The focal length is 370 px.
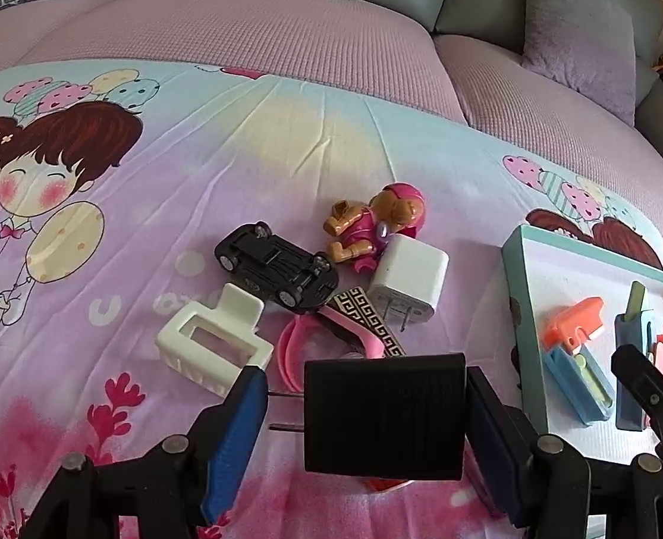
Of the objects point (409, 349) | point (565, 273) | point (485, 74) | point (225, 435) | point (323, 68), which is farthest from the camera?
point (485, 74)

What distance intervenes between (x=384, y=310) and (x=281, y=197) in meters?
0.108

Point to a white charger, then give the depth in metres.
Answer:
(408, 281), 0.213 metres

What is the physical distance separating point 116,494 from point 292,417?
0.125 meters

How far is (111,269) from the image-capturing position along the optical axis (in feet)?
0.656

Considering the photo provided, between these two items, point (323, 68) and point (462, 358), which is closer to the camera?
point (462, 358)

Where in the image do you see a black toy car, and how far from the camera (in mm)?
(273, 266), 197 mm

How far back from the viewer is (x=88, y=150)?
0.801 feet

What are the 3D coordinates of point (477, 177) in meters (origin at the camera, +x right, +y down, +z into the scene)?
(0.139, -0.090, 0.326)

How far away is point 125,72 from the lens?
32.1cm

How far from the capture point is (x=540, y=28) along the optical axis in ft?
2.011

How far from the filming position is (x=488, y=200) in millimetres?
309

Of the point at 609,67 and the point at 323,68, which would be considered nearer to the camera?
the point at 323,68

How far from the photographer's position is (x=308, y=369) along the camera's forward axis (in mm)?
114

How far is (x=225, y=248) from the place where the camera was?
207mm

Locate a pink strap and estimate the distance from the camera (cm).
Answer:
(296,343), 19.4 cm

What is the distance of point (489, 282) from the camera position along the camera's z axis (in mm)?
254

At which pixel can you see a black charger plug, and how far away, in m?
(384,415), 0.102 m

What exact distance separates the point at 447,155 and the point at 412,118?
65 mm

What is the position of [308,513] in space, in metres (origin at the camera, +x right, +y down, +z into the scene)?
(-0.013, 0.117, 0.148)

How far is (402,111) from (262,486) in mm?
370

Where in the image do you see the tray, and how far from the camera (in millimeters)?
[515, 281], 243 millimeters
